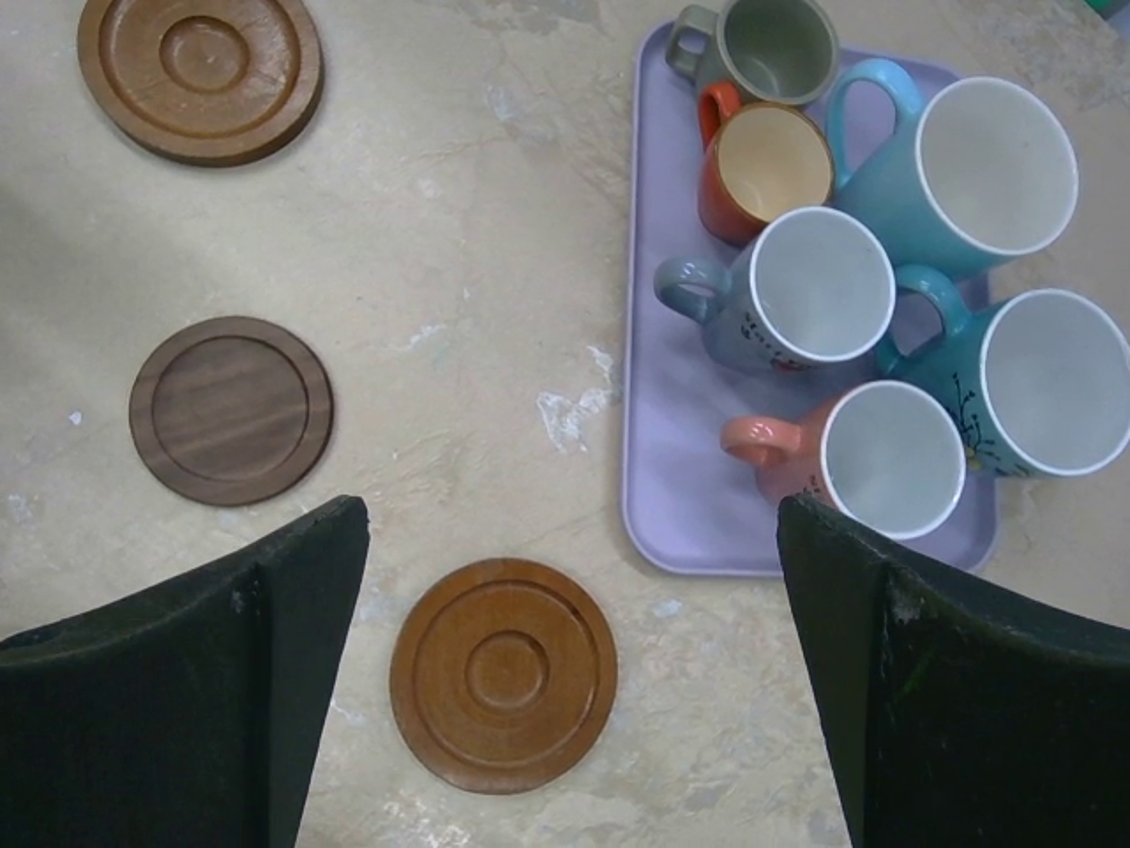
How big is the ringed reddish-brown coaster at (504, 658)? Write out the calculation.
Actual size ≈ 10.8 cm
Edge pixels: (465, 789), (540, 566)
Size in the image = √((540 − 465)² + (789 − 566)²) = 235 px
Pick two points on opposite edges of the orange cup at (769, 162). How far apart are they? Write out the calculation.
Actual size ≈ 6.5 cm
Edge pixels: (702, 164), (831, 162)
Size in the image = √((831 − 702)² + (164 − 162)²) = 129 px
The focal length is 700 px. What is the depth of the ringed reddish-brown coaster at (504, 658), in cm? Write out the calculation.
Depth = focal length × actual size ÷ size in the image = 700 × 10.8 ÷ 235 = 32.2 cm
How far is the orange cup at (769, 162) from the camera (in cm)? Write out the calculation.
Depth = focal length × actual size ÷ size in the image = 700 × 6.5 ÷ 129 = 35.3 cm
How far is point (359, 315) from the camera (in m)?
0.346
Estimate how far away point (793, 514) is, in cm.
13.9
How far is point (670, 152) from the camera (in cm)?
38.5
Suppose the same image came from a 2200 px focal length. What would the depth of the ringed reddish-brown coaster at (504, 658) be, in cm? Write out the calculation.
Depth = focal length × actual size ÷ size in the image = 2200 × 10.8 ÷ 235 = 101.1 cm
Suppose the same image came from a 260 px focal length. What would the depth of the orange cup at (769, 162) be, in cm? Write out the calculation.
Depth = focal length × actual size ÷ size in the image = 260 × 6.5 ÷ 129 = 13.1 cm
